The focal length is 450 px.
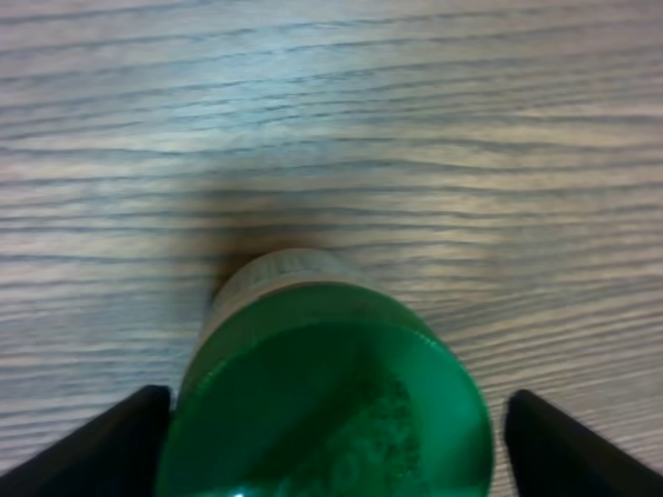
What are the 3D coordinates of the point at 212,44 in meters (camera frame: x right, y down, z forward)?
(-0.039, -0.067, 0.148)

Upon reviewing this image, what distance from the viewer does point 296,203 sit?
6.29 inches

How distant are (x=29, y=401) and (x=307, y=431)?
129 millimetres

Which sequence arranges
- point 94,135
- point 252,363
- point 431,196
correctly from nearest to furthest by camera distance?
1. point 252,363
2. point 94,135
3. point 431,196

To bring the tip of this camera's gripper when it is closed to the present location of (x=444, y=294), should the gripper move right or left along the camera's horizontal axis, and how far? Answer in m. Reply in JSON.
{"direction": "right", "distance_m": 0.042}

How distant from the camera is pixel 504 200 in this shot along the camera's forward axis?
0.565 feet

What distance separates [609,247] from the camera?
18.3 cm

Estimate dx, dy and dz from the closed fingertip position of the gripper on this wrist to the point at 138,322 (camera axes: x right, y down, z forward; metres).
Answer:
(-0.069, -0.009, 0.062)

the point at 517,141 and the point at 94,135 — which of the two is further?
the point at 517,141

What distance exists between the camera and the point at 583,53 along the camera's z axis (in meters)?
0.169

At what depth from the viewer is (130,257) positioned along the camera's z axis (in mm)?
154

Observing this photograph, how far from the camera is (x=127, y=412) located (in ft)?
0.259

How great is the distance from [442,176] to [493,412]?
0.101m

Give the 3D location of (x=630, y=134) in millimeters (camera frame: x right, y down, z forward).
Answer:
(121, -46, 177)

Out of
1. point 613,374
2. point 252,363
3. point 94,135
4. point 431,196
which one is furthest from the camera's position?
point 613,374

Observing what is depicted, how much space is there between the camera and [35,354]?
15.3 centimetres

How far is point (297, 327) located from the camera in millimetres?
78

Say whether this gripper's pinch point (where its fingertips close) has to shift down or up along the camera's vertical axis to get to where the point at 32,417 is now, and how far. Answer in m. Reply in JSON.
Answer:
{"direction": "down", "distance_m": 0.024}

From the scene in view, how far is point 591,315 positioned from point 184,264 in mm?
165

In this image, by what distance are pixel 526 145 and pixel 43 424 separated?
203mm

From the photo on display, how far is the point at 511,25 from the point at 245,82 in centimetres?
10.0

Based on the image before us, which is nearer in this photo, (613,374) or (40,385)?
(40,385)

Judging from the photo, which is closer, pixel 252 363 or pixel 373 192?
pixel 252 363

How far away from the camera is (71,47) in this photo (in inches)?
5.58

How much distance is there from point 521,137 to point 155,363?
0.159m

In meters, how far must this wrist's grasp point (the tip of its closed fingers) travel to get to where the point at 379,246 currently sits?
0.082

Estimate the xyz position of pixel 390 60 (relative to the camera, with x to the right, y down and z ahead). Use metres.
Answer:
(0.021, -0.067, 0.158)
